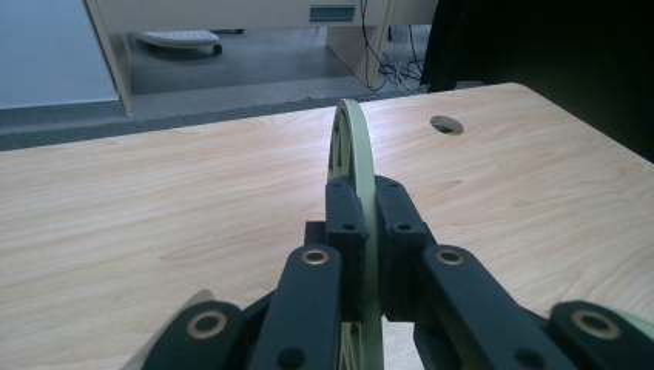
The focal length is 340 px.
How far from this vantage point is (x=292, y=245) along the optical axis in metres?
0.301

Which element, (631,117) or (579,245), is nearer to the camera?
(579,245)

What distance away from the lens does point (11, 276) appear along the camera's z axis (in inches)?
9.90

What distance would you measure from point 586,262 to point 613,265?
0.088 ft

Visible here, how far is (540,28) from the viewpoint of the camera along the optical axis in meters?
1.195

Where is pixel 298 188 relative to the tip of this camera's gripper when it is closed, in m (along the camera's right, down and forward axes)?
(-0.040, -0.004, 0.240)

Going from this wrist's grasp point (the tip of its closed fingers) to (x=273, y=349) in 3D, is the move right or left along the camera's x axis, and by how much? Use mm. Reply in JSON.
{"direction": "left", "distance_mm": 17}

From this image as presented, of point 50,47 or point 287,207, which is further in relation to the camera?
point 50,47

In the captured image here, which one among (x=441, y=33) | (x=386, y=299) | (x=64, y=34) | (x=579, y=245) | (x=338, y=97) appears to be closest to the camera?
(x=386, y=299)

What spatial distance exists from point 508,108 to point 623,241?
0.865 ft

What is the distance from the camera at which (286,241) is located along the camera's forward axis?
0.304 meters

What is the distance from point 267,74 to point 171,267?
1.629 m

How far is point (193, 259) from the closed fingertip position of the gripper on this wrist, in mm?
213

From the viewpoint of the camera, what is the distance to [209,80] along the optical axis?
5.365 ft

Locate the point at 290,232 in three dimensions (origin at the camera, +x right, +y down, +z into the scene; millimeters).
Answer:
(-34, 44, 313)

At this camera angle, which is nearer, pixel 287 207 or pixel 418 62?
pixel 287 207

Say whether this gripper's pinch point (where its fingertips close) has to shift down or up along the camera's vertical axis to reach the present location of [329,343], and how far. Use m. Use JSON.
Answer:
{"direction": "down", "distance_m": 0.016}

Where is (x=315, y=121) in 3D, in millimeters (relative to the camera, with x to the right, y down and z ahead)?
(-16, -86, 449)

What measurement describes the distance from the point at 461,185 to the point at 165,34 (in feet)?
5.997

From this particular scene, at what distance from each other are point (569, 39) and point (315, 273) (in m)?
1.400

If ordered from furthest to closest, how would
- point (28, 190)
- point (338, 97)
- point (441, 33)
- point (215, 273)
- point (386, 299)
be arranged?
point (338, 97) > point (441, 33) > point (28, 190) > point (215, 273) > point (386, 299)

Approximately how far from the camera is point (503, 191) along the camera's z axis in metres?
0.391

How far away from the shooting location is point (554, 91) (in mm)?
1185

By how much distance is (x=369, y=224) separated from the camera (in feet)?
0.302

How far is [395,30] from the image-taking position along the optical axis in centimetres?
219.5

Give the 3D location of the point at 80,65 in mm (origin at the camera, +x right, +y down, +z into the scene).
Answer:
(-900, -438, 1212)

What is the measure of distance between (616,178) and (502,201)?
19.5 cm
